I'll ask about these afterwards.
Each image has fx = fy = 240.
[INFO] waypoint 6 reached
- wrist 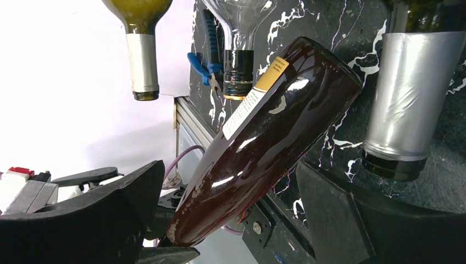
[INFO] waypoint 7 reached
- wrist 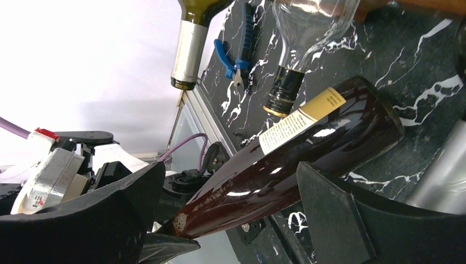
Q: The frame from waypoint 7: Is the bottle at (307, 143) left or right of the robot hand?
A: right
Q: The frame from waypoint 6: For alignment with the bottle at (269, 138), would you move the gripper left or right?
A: right
